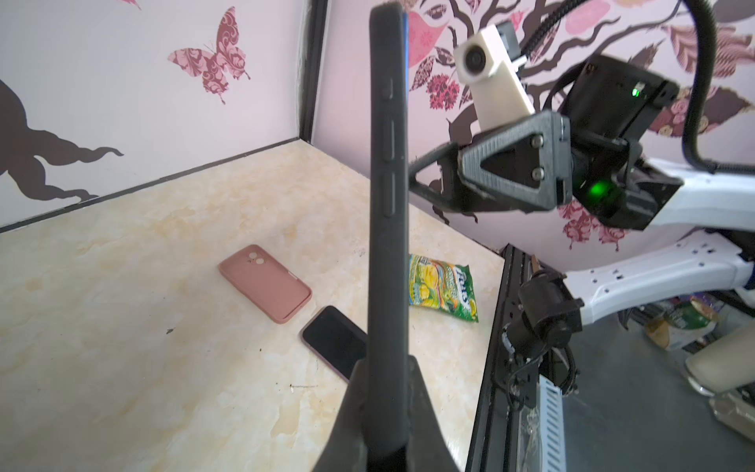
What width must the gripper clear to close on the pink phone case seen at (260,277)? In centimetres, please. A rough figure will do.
8

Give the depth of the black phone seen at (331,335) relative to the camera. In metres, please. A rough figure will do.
0.40

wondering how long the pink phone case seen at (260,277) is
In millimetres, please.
152

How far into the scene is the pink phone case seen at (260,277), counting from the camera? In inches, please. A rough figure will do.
18

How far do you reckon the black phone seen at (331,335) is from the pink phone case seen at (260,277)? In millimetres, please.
154

